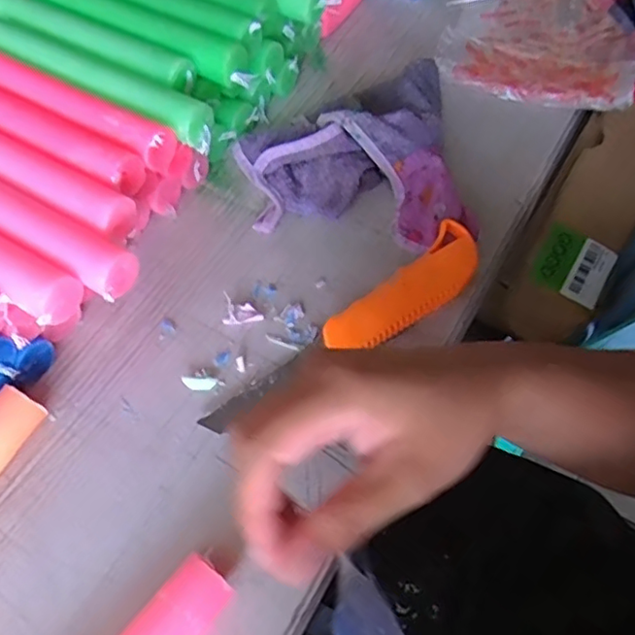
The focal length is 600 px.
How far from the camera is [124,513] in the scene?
334 millimetres

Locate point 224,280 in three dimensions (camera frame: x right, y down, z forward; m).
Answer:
(-0.063, -0.025, 0.405)

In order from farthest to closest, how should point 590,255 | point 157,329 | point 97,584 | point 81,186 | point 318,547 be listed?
1. point 590,255
2. point 157,329
3. point 81,186
4. point 97,584
5. point 318,547

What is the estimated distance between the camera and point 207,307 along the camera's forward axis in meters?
0.396

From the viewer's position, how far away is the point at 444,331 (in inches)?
15.30

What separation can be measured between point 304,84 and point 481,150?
0.155 m

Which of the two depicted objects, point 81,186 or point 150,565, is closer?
point 150,565

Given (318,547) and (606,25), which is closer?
(318,547)

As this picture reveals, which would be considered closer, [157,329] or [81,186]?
[81,186]

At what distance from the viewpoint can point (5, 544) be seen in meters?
0.328

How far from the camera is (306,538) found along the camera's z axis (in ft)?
0.681

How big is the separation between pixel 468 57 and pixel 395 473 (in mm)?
388

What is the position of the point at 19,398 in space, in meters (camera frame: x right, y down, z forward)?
(-0.171, 0.047, 0.345)

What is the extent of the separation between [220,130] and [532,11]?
29.6 cm

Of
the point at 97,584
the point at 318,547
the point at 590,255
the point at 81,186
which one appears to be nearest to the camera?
the point at 318,547

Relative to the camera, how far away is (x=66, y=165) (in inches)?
14.42

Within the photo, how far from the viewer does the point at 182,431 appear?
0.354 meters

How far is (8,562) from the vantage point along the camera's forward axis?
0.324 m

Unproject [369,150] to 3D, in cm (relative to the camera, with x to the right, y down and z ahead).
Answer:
(3.6, -11.6, 41.9)

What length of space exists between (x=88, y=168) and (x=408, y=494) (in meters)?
0.272

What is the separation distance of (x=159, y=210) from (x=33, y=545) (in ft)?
0.752

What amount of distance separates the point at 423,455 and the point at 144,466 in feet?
0.622

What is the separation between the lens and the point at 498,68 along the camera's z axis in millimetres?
483
